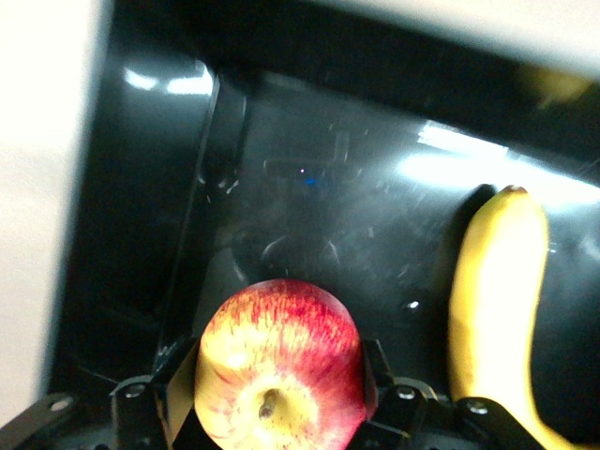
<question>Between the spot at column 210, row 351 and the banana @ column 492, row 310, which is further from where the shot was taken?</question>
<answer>The banana @ column 492, row 310</answer>
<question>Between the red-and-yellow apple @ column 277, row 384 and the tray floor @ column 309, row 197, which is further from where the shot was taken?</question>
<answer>The tray floor</answer>
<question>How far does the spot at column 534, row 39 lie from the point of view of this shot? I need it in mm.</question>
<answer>About 196 mm</answer>
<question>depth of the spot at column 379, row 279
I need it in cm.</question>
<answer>About 22.3 cm</answer>
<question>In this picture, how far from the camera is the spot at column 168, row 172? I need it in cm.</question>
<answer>About 18.6 cm</answer>
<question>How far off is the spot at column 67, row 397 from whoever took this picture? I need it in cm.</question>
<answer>About 10.6 cm</answer>
